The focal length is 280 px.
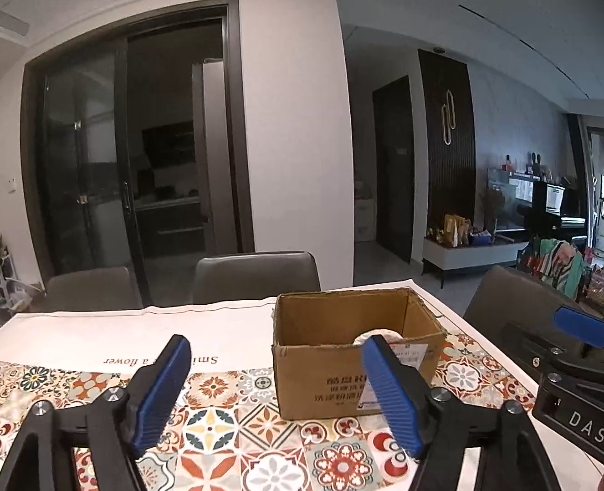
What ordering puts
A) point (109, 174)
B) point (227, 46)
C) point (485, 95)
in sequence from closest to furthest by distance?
point (227, 46) → point (109, 174) → point (485, 95)

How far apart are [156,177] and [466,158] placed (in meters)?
3.66

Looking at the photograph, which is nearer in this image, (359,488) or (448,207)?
(359,488)

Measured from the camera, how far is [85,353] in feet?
1.55

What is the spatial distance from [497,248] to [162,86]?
4212mm

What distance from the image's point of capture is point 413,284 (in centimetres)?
80.3

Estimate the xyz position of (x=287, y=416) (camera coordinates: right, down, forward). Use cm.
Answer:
(-1.7, 24.8, 35.3)

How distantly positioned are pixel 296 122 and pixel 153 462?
149.2 cm

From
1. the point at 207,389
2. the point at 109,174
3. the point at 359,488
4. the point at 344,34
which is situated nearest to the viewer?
the point at 359,488

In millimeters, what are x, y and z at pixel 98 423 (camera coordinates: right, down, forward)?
(-59, 52, 53)

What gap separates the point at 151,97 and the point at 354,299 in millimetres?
3667

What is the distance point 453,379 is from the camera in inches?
16.25

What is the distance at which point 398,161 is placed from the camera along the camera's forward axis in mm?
3005

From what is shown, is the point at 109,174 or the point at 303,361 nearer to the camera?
the point at 303,361

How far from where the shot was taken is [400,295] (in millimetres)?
452

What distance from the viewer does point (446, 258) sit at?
221.3cm

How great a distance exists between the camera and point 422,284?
241.3cm

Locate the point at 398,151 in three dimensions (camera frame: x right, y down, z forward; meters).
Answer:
(1.116, -1.075, 2.953)

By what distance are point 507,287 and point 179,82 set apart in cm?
372.3

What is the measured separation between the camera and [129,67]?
1.20 metres

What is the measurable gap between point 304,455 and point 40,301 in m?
1.92

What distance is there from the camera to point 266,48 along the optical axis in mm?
1241

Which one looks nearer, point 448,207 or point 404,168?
point 448,207
